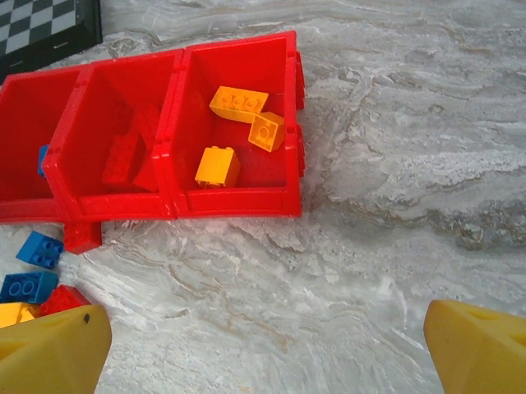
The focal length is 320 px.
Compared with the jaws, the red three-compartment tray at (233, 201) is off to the left.
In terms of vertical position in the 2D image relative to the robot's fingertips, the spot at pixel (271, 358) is further down.
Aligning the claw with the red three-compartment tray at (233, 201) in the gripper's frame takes 28 mm left and 57 mm down.
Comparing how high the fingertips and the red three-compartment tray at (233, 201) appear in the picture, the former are lower.
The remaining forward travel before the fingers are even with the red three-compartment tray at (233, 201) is 195 mm.
